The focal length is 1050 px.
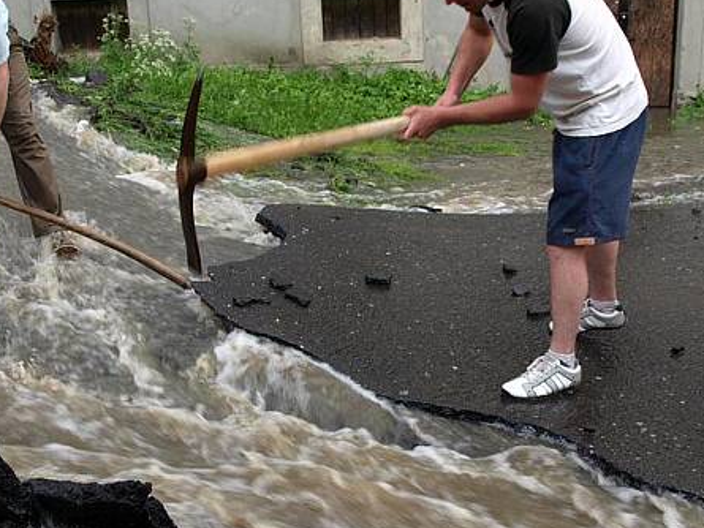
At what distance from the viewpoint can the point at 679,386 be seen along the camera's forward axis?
4306mm

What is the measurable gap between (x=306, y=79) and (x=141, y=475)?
878cm

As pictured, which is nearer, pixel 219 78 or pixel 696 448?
pixel 696 448

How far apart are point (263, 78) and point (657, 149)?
4357 mm

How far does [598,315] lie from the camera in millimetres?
4823

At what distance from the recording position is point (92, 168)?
26.1 ft

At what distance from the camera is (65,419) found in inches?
174

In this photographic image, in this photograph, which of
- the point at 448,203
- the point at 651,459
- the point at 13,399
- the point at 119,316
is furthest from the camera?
the point at 448,203

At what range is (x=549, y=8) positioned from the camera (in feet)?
12.0

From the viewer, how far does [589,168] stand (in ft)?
13.3

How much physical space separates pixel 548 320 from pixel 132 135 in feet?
16.2

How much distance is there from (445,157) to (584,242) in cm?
574

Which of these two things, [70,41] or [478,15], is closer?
[478,15]

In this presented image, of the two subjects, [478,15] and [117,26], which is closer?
[478,15]

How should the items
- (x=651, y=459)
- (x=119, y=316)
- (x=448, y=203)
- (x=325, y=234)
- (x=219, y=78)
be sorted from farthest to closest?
(x=219, y=78), (x=448, y=203), (x=325, y=234), (x=119, y=316), (x=651, y=459)

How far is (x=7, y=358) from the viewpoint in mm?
5093

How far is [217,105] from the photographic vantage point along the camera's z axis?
1035 cm

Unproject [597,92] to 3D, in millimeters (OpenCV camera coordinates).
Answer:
(932, -650, 3993)

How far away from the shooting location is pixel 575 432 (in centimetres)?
393

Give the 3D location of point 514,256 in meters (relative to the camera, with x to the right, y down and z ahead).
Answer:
(0.96, -0.04, 6.13)

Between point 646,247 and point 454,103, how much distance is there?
2454 mm

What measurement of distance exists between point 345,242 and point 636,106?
263 cm

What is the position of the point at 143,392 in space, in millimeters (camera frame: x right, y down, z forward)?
(-951, 589, 4780)
